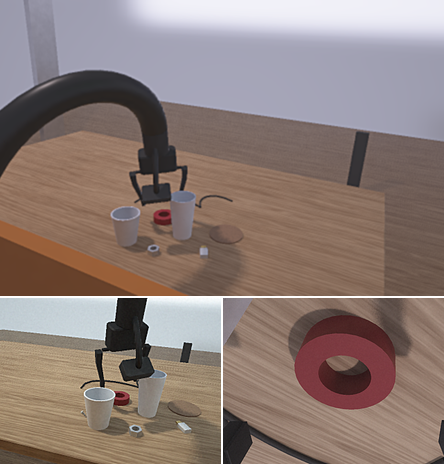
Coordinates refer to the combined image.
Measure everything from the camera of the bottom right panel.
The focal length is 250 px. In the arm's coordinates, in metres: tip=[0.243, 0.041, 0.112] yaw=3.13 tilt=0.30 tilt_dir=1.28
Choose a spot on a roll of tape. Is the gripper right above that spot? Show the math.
Roll of tape: at (353, 344)
Where the gripper would land: (356, 358)
Offset right in the picture ≈ 0.001 m
Offset up in the picture ≈ 0.025 m
Picture right, in the arm's axes = (cos(yaw), sin(yaw)) = (cos(3.13), sin(3.13)) = (-1.000, 0.012)
Picture up, in the arm's axes = (-sin(yaw), cos(yaw)) = (-0.012, -1.000)
Move = offset right × picture right + offset up × picture up = 0.001 × (-1.000, 0.012) + 0.025 × (-0.012, -1.000) = (-0.001, -0.025) m
Target = tip + move = (0.243, 0.041) + (-0.001, -0.025) = (0.242, 0.016) m
Length of the move = √((-0.001)² + (-0.025)²) = 0.025 m
Lined up (within 0.02 m)? 0.025 ≥ 0.02, so no
